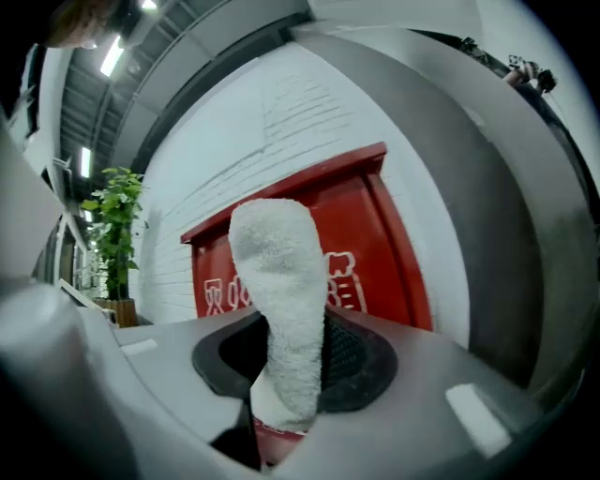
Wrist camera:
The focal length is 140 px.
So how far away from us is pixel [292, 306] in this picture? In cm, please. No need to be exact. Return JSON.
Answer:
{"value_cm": 7}
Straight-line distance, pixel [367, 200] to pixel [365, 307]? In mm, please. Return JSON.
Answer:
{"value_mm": 105}
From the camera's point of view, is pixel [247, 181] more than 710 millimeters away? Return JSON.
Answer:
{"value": false}
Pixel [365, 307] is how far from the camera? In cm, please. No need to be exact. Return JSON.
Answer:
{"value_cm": 12}
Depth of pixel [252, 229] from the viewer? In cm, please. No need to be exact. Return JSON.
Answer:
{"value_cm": 8}
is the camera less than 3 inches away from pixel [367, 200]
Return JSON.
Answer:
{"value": false}
